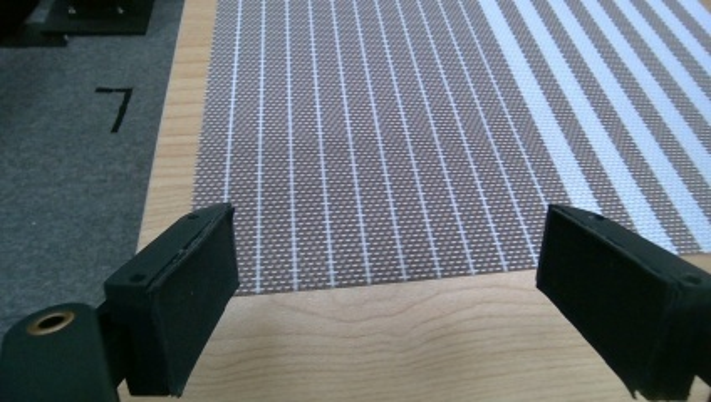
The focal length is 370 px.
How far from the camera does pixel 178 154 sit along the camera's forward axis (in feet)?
0.489

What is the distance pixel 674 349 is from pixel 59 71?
126.3cm

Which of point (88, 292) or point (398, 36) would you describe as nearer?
point (398, 36)

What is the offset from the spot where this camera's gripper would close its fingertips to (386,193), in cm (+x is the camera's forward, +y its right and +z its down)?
(3.3, 0.3, -1.1)

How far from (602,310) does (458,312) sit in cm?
5.6

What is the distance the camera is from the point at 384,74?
180mm

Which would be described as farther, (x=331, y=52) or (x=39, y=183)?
(x=39, y=183)

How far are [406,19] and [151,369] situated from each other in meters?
0.202

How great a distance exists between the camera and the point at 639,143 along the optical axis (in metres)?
0.170

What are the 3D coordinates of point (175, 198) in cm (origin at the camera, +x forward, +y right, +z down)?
(14.0, -6.9, -0.1)

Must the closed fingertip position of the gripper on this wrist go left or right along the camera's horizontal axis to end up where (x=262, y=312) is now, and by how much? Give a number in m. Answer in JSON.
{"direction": "left", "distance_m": 0.041}

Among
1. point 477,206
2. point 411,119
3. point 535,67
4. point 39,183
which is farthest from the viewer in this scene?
point 39,183

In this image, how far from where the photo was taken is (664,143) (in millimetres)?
172

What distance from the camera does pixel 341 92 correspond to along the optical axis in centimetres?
17.2

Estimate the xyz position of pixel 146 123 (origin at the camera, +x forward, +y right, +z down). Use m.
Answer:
(0.886, -0.512, -0.192)

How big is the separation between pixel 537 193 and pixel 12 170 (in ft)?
3.441

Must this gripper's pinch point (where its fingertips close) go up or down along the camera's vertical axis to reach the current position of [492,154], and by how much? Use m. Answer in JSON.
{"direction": "up", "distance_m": 0.028}

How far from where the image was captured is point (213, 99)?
165 millimetres

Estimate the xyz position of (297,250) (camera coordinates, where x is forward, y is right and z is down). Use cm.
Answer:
(13.2, -2.1, 1.8)

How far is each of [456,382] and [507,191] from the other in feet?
0.256

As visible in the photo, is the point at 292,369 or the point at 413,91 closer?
the point at 292,369

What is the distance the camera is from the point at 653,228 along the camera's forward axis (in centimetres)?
14.7

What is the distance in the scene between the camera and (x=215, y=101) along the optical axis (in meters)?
0.164

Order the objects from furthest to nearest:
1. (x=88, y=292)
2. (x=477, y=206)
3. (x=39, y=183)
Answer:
(x=39, y=183), (x=88, y=292), (x=477, y=206)

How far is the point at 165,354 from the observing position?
0.063 metres

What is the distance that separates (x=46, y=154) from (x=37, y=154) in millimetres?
17

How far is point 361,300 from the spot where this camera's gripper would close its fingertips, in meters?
0.030
